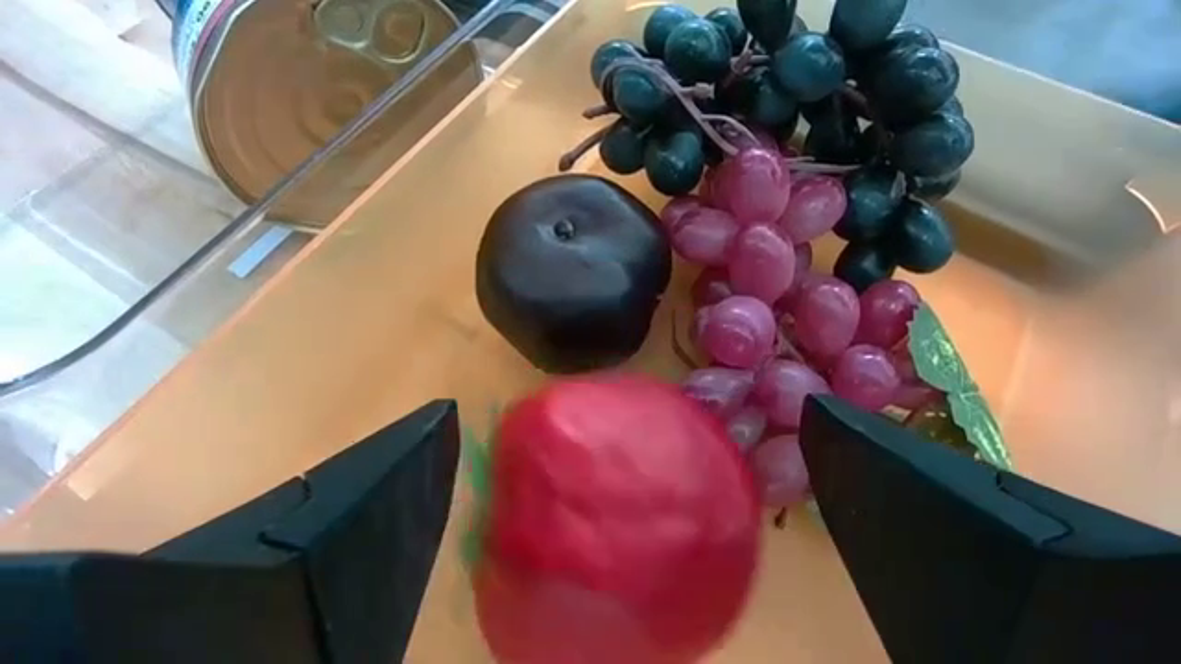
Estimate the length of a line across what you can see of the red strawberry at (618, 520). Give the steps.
Physical size: about 5.7 cm
Endpoints: (482, 520), (759, 520)
Size in pixels = 759 - 482 = 277 px
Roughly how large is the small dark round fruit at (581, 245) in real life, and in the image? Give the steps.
Physical size: about 5.3 cm
Endpoints: (533, 361), (608, 181)
Size in pixels = sqrt((608 - 533)^2 + (361 - 181)^2) = 195 px
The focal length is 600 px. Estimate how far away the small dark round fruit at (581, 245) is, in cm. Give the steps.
Distance from the camera = focal length * physical size / size in pixels = 600 * 5.3 / 195 = 16.3 cm
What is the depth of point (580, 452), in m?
0.116
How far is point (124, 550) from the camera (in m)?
0.124
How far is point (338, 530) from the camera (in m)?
0.064
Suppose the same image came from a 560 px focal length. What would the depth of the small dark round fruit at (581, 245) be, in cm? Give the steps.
Distance from the camera = focal length * physical size / size in pixels = 560 * 5.3 / 195 = 15.2 cm
